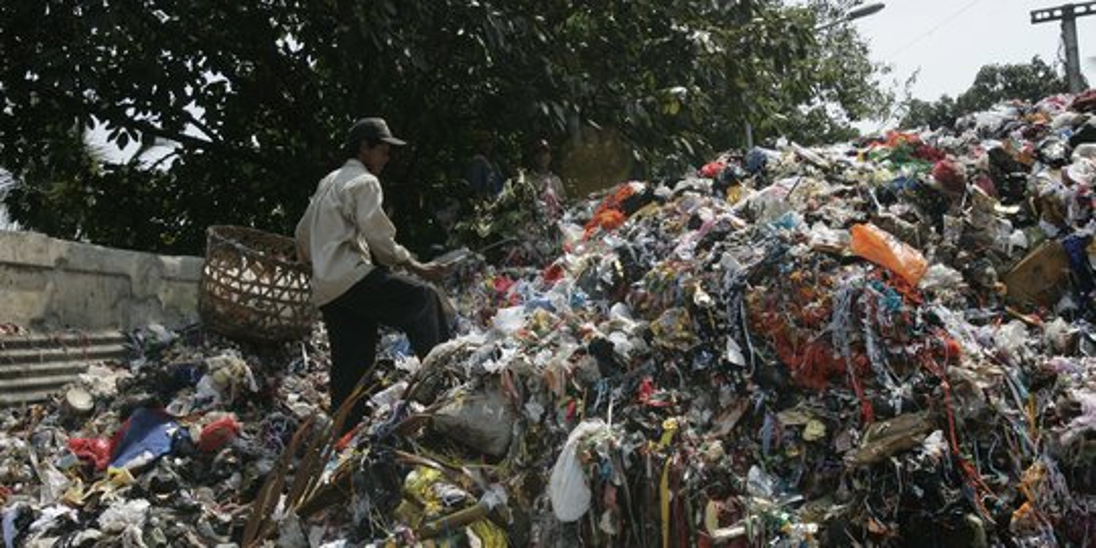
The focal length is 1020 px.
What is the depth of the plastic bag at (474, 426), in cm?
344.3
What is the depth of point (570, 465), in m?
3.018
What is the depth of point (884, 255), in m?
3.564
